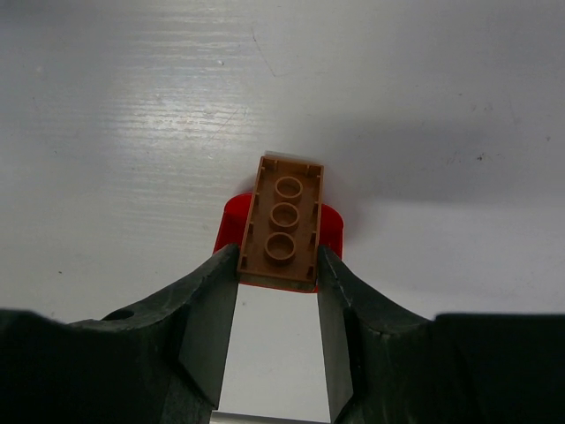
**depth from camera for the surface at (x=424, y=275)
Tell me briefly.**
20.6 cm.

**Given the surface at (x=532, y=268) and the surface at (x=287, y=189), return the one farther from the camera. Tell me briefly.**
The surface at (x=532, y=268).

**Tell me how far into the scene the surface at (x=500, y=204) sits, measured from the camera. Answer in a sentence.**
Its depth is about 17.8 cm.

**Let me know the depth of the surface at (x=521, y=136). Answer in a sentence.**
It's roughly 15.9 cm from the lens.

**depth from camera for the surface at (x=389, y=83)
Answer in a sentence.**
It's about 15.2 cm away.

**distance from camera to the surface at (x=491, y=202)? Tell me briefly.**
Roughly 17.8 cm from the viewpoint.

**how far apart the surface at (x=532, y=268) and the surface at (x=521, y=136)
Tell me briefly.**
8.4 cm or so.

